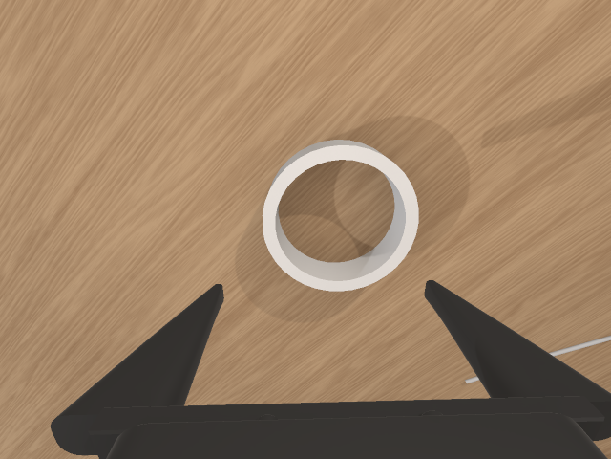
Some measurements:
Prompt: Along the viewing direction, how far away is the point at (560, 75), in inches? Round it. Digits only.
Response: 7

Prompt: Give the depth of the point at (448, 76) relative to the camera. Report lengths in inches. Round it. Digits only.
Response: 7

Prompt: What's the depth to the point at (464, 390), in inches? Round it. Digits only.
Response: 11

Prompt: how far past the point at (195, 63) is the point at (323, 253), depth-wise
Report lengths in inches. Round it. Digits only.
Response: 2

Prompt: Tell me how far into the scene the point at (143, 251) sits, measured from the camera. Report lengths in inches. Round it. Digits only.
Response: 8

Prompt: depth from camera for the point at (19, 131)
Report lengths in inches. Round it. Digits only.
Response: 7

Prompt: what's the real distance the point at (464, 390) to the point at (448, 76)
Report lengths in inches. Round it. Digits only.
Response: 10

